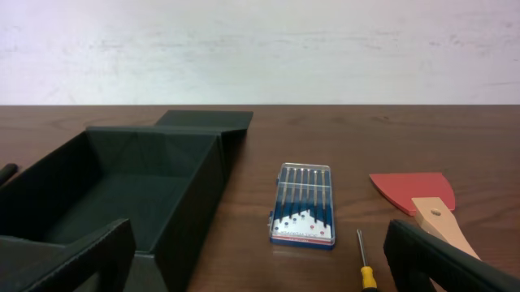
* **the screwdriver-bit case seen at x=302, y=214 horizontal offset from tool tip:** right 2 inches
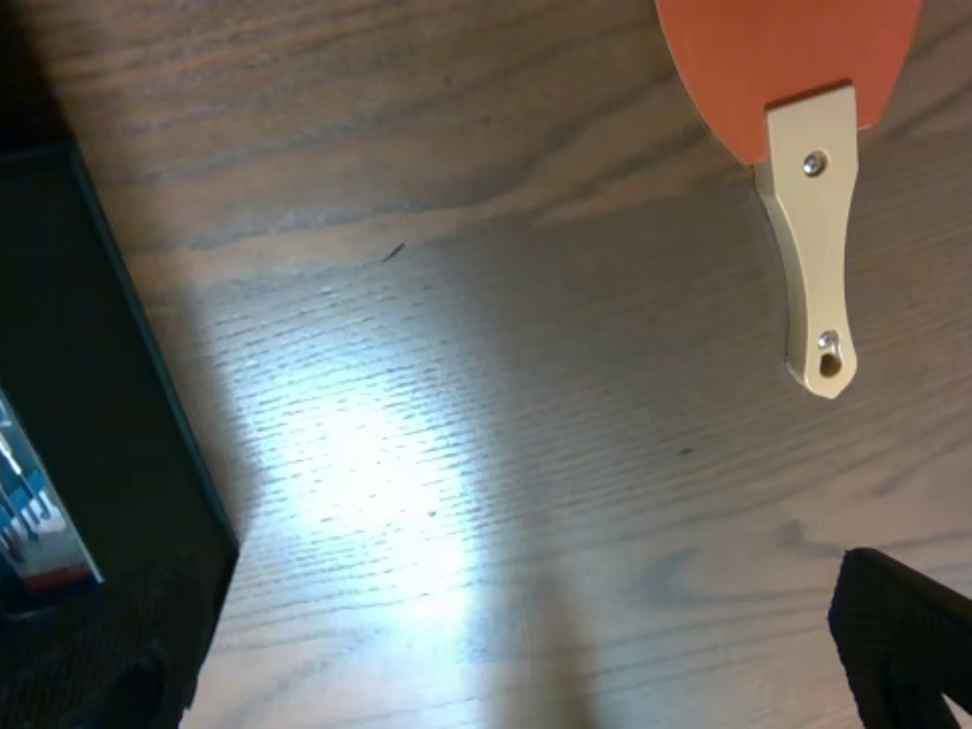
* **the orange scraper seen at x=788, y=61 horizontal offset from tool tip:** right 4 inches
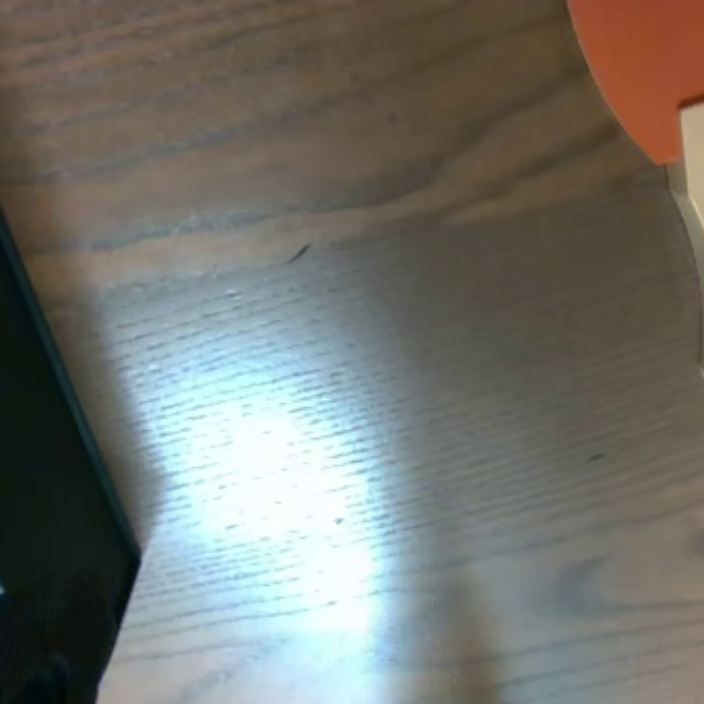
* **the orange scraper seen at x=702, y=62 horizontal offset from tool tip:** right 4 inches
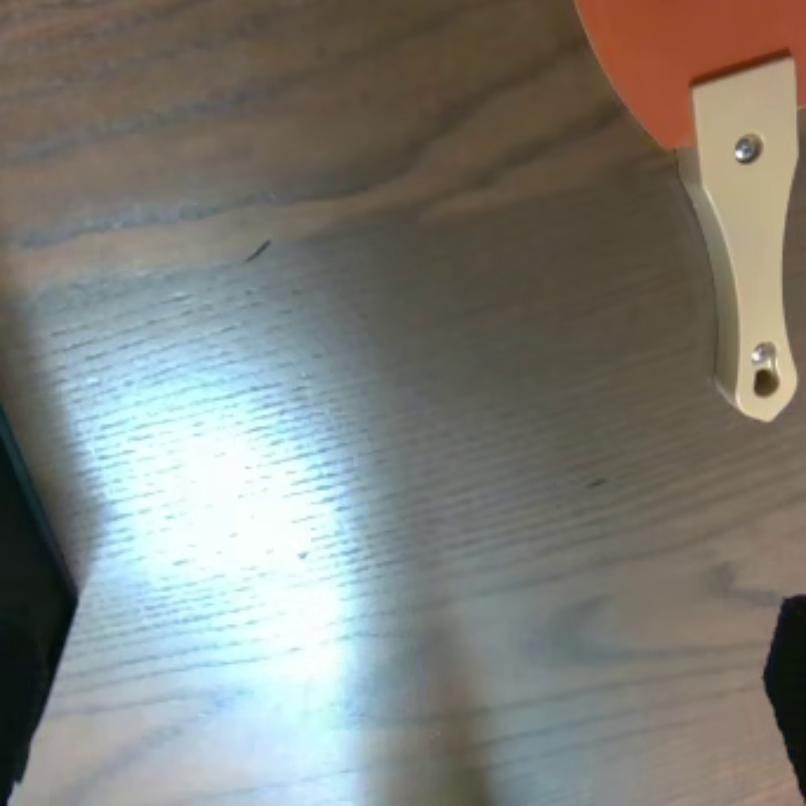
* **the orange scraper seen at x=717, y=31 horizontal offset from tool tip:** right 4 inches
